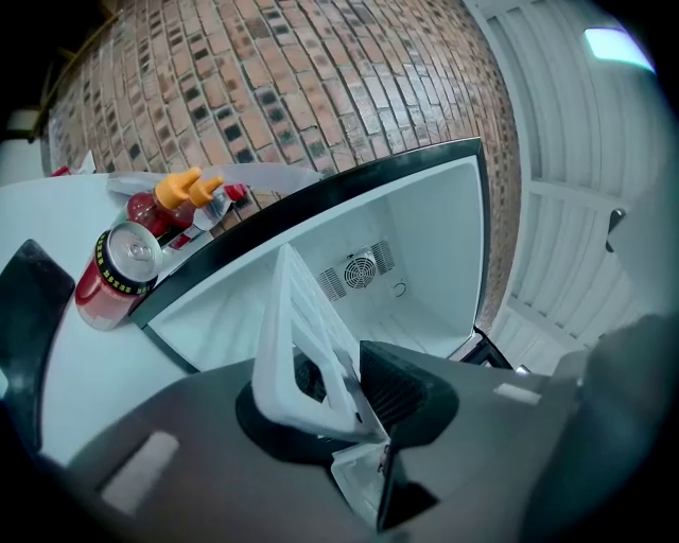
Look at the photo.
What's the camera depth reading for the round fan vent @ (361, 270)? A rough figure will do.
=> Close to 38 centimetres.
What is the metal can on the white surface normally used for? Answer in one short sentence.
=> It is normally used to hold a drink.
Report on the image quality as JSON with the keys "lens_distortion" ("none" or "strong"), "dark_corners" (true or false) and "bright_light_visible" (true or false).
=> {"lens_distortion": "strong", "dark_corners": true, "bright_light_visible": true}
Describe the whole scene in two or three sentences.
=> A gripper is holding a white plastic piece with openings in it, in front of an open box with a pale interior, a dark rim and a vent inside. Beside the box, a drink can and some bottles with orange caps stand on a white surface. A brick wall and a white ridged ceiling or roof are visible behind.
